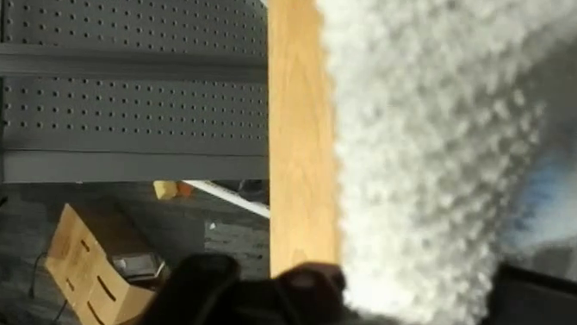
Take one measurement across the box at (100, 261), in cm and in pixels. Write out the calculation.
True size ≈ 36.6 cm
Edges: (59, 287), (141, 236)
Size in pixels = √((141 − 59)² + (287 − 236)²) = 97 px
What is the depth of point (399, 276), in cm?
12.0
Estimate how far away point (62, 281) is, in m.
2.310
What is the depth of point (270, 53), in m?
0.565
